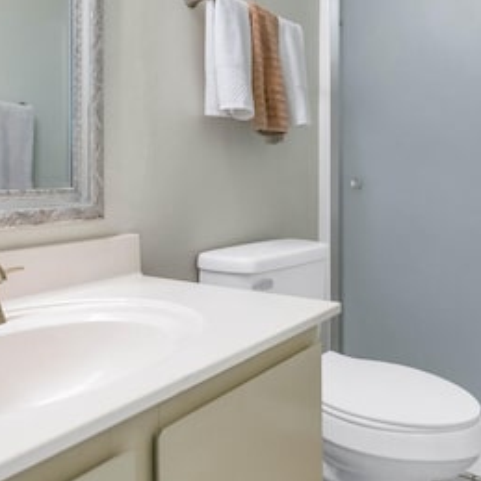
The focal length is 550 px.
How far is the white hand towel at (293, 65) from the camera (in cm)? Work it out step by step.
Edge pixels: (289, 20), (297, 126)
Real size ~ 33.0 cm
Size in pixels = sqrt((297 - 289)**2 + (126 - 20)**2) = 106 px
Distance = focal length * real size / size in pixels = 550 * 33.0 / 106 = 171.2 cm
